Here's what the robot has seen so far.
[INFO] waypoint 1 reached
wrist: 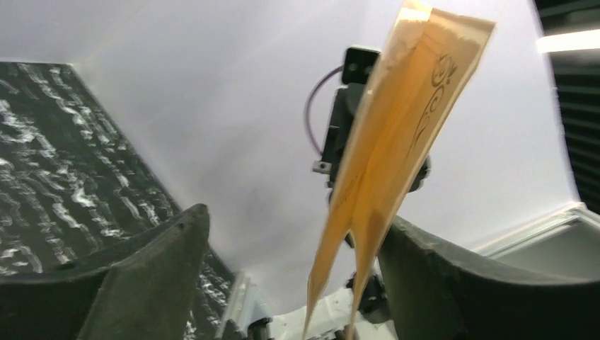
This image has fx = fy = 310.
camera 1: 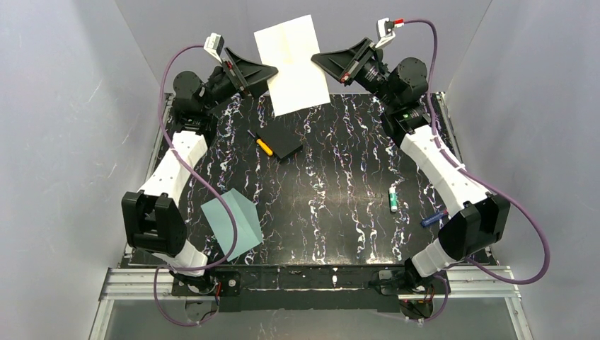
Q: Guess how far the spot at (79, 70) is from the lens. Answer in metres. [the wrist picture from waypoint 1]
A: 0.749 metres.
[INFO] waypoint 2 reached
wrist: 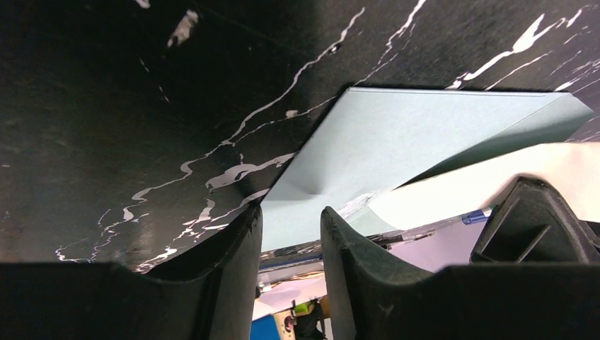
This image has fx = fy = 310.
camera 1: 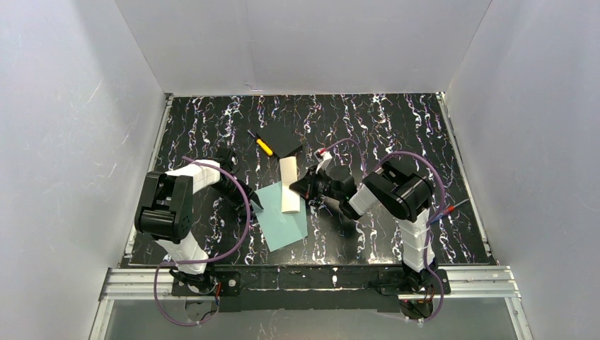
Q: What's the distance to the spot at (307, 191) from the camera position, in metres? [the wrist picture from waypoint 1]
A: 0.857 metres.
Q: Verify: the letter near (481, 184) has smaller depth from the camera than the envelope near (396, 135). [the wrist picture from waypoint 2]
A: No.
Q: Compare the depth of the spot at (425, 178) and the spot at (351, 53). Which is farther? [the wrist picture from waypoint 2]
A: The spot at (425, 178).
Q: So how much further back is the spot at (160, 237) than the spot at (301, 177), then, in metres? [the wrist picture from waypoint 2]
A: 0.026 metres.
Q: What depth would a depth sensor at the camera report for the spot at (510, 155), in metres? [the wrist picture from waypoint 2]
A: 0.157 metres.
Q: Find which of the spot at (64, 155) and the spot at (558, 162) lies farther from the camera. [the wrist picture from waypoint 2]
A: The spot at (558, 162).
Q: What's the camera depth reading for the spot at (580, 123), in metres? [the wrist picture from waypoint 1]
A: 2.557 metres.
